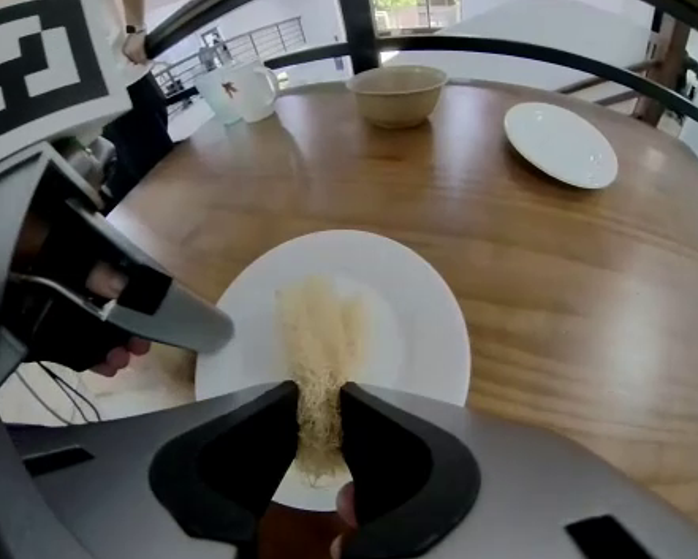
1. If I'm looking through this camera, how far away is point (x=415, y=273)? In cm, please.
14.7
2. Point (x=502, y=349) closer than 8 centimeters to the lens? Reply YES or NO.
NO
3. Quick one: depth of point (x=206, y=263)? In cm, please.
19.2
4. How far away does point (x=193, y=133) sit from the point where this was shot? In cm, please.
38.9
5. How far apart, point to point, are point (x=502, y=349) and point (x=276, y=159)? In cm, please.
28.5
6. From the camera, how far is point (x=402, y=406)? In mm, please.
81
